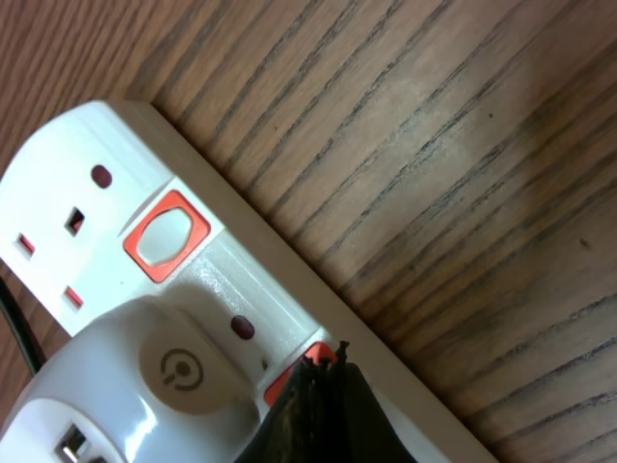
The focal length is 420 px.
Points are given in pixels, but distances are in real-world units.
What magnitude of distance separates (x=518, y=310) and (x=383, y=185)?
4.7 cm

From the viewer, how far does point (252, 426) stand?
0.091 m

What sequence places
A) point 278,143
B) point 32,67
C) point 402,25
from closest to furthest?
point 402,25, point 278,143, point 32,67

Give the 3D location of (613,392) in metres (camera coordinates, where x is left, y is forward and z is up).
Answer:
(-0.076, 0.098, -0.040)

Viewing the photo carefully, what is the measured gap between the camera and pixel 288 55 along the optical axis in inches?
4.35

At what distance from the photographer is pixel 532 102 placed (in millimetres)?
90

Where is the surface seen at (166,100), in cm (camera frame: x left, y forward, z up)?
(4.3, 12.9, 3.9)

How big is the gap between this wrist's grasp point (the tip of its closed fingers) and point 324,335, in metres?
0.013

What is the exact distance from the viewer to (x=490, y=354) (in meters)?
0.108

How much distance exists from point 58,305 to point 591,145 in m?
0.150

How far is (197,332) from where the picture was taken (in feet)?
0.325

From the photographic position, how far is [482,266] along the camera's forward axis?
10.3cm

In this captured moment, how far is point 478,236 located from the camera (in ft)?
0.334

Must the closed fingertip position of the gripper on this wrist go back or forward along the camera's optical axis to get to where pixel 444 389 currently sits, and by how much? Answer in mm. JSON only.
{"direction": "forward", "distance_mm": 21}

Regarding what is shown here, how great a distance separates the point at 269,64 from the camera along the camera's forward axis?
0.113 metres

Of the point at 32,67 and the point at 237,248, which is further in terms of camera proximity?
the point at 32,67

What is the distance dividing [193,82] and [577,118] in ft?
0.332

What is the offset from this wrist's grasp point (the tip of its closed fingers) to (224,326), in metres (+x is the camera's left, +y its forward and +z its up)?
(0.027, 0.012, 0.011)

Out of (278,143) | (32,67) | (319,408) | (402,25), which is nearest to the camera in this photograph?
(319,408)

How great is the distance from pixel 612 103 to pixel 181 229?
104 millimetres

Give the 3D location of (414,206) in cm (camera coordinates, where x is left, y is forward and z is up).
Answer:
(-2.8, 10.7, 0.7)

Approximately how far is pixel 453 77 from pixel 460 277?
0.050 meters

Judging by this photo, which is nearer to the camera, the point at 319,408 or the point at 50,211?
the point at 319,408

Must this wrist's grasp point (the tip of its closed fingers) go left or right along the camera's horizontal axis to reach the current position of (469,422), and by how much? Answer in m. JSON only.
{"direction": "right", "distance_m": 0.040}

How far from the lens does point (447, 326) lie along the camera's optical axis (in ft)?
0.363

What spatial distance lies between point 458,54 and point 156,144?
80mm

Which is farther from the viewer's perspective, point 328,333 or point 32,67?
point 32,67
